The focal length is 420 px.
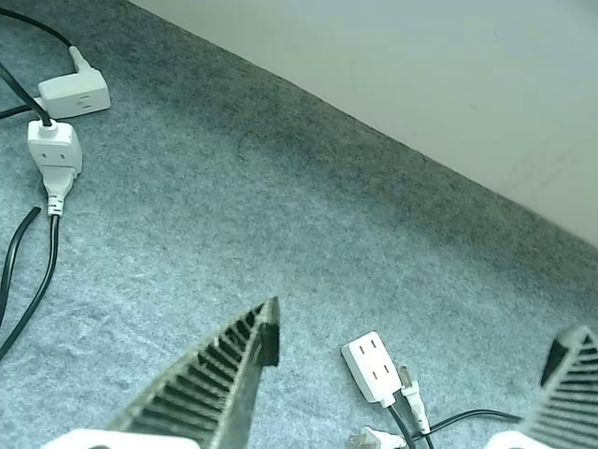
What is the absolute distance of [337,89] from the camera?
1.465 ft

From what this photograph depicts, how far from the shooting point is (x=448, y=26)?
362mm

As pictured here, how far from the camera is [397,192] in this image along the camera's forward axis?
0.45 m

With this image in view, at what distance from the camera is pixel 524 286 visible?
0.46 m

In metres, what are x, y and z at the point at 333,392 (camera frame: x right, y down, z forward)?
(0.018, 0.135, 0.342)

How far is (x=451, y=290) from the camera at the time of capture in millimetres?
421

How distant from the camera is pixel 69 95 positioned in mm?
349

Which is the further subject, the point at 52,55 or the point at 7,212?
the point at 52,55

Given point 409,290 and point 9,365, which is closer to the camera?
point 9,365

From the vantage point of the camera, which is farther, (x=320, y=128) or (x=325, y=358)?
(x=320, y=128)

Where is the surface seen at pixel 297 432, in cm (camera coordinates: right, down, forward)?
(-1.0, 15.7, 32.0)

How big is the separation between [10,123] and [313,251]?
0.893ft

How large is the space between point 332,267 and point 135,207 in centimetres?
17.7

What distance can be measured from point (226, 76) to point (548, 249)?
0.41 m

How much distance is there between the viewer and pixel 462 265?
0.44 m

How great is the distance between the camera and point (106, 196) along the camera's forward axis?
1.127 ft

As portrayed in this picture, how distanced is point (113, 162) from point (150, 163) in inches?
1.15

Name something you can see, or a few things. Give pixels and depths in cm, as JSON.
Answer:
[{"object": "pale wall", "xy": [448, 84], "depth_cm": 40.6}]
